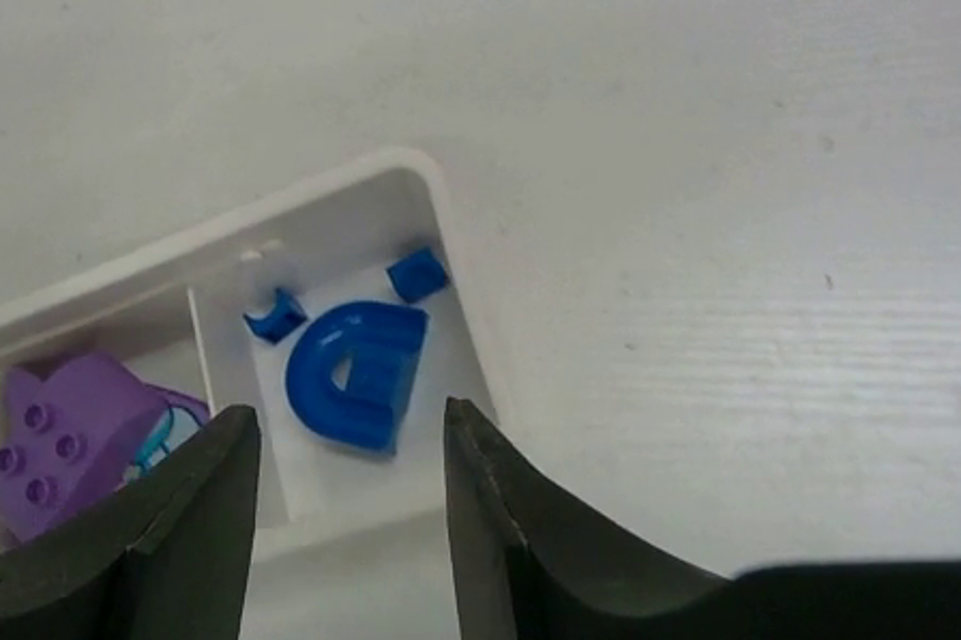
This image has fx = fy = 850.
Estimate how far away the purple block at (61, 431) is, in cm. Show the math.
Physical span ≈ 6.2 cm
Endpoints: (0, 529), (109, 357)
Span in pixels = √((109 − 0)² + (529 − 357)²) = 204 px
Distance = focal length × physical span ÷ span in pixels = 850 × 6.2 ÷ 204 = 25.8 cm
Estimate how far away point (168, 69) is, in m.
0.352
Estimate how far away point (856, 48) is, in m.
0.262
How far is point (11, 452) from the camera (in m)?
0.256
